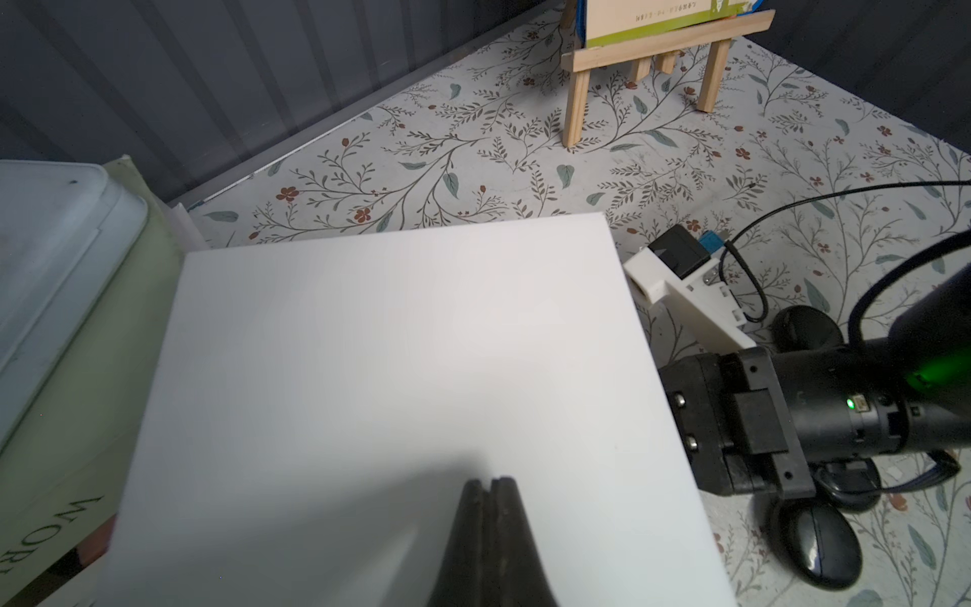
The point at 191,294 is 14.5 centimeters above the table.
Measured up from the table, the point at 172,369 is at 14.5 centimeters.
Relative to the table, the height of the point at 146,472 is 14.5 centimeters.
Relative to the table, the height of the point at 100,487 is 7.6 centimeters.
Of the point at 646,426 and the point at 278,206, the point at 278,206 is lower.
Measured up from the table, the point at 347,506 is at 14.6 centimeters.
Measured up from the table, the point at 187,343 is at 14.5 centimeters.
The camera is 25.7 centimeters above the table.
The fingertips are 14.9 centimeters off the table.
